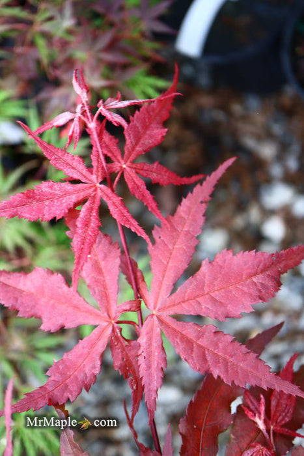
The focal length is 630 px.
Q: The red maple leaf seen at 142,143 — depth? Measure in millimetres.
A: 205 millimetres
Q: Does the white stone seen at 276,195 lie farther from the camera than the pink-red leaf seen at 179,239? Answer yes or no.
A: yes
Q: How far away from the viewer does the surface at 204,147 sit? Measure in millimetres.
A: 510 millimetres
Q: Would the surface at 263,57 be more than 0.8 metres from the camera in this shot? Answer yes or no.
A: no
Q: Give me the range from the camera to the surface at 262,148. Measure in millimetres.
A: 504 millimetres
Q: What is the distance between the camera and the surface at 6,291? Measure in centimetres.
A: 20 centimetres
